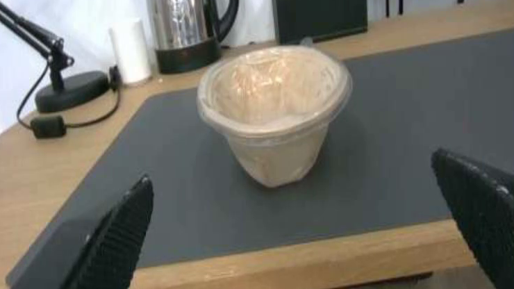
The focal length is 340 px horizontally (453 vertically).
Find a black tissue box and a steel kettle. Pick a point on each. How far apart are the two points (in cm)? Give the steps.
Black tissue box: pixel (326, 9), depth ≈ 72.4 cm
Steel kettle: pixel (189, 30), depth ≈ 71.3 cm
Offset in the image plane ≈ 29.5 cm
Depth offset = 72.4 - 71.3 = 1.1 cm
Straight-line distance = sqrt(offset in the image plane^2 + depth offset^2) = sqrt(29.5^2 + 1.1^2) = 29.5 cm
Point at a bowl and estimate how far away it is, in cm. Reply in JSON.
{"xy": [273, 99], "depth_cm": 40.5}
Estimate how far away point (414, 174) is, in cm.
29.2
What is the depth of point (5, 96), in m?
0.929
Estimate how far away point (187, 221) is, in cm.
28.9
